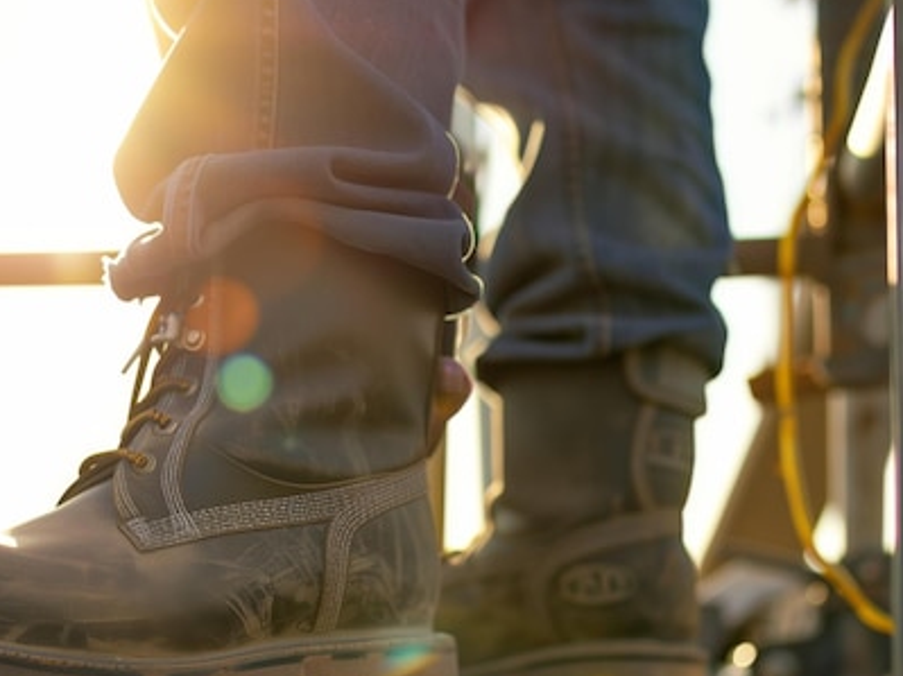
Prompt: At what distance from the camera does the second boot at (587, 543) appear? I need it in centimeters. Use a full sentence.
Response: The estimated depth of the second boot at (587, 543) from the camera is 139.7 centimeters.

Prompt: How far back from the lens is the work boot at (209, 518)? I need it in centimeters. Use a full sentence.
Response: The camera sees the work boot at (209, 518) at a depth of 109.0 centimeters.

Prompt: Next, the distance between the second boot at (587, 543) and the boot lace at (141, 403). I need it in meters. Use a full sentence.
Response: From the second boot at (587, 543) to the boot lace at (141, 403) it is 0.363 meters.

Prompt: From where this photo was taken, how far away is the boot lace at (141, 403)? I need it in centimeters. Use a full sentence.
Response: The boot lace at (141, 403) has a depth from the camera of 114.3 centimeters.

